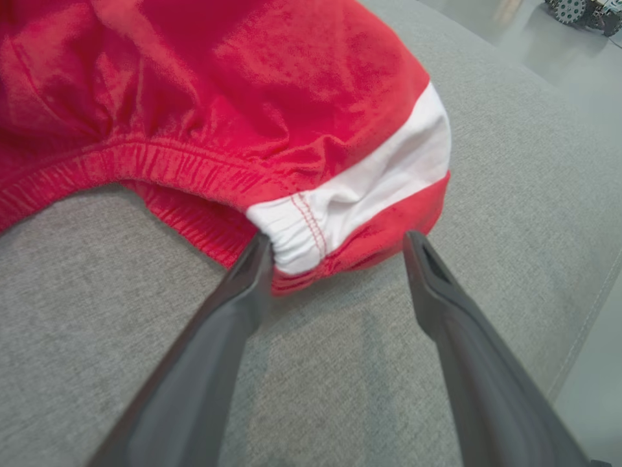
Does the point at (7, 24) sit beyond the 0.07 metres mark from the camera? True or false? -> true
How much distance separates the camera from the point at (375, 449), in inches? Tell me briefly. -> The point at (375, 449) has a depth from the camera of 4.7 inches.
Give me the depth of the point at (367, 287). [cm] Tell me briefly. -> In this image, the depth of the point at (367, 287) is roughly 14.6 centimetres.
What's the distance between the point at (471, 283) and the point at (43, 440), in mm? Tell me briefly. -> As the crow flies, the point at (471, 283) to the point at (43, 440) is 183 millimetres.
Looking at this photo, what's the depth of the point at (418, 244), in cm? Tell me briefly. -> Seen from the camera, the point at (418, 244) lies at a depth of 9.1 centimetres.
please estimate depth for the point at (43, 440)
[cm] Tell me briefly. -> The point at (43, 440) has a depth from the camera of 9.5 centimetres.
